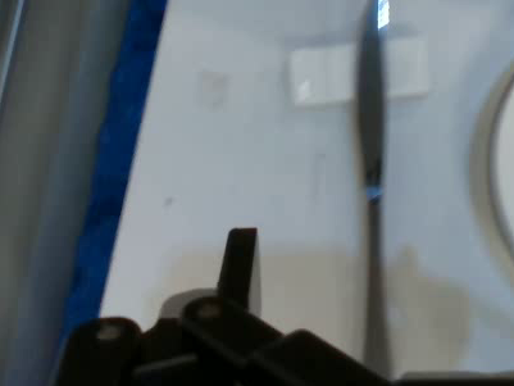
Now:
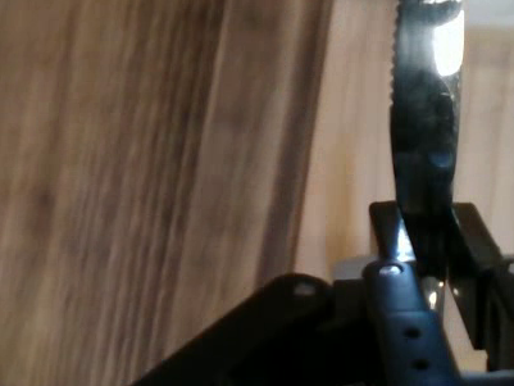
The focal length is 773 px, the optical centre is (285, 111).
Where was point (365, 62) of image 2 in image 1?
out of view
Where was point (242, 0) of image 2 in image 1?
out of view
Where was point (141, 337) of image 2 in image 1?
out of view
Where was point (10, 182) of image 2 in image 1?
out of view
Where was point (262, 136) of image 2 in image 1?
out of view
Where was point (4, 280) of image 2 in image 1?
out of view
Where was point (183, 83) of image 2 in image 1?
out of view
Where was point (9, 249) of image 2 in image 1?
out of view
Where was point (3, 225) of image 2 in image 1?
out of view
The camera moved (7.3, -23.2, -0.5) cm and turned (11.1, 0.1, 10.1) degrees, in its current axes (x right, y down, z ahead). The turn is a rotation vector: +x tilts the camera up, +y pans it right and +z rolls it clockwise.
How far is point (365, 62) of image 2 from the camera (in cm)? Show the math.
In image 1: out of view, so can't triangulate
Depth ~ 46.4 cm
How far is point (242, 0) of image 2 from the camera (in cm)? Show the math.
In image 1: out of view, so can't triangulate
Depth ~ 37.1 cm
